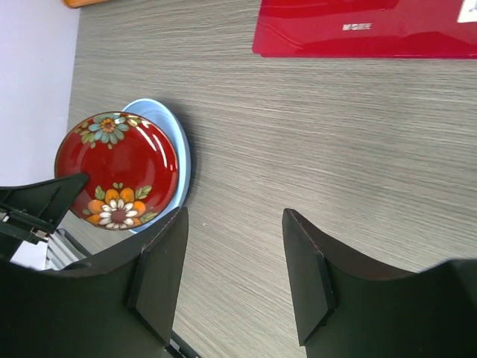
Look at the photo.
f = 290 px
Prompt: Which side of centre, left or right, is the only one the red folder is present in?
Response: right

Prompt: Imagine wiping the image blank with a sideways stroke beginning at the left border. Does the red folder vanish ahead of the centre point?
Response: no

